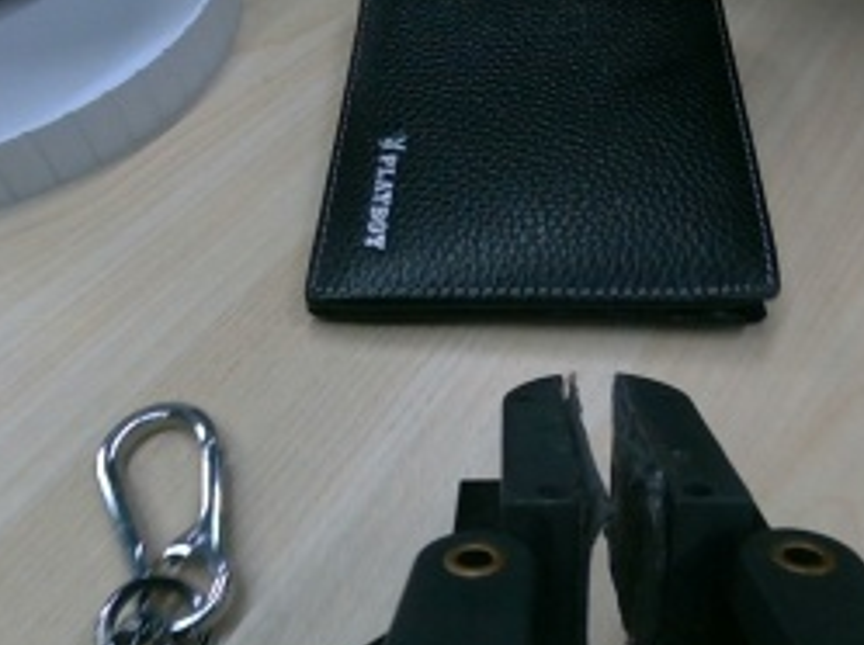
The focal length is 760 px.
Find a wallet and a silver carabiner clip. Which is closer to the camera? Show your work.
Wallet: at (543, 192), depth ≈ 16.6 cm
Silver carabiner clip: at (196, 556), depth ≈ 12.9 cm
Comparison: 12.9 < 16.6
Answer: silver carabiner clip
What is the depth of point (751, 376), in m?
0.16
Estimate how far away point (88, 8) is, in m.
0.20
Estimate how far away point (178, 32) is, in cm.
19.2
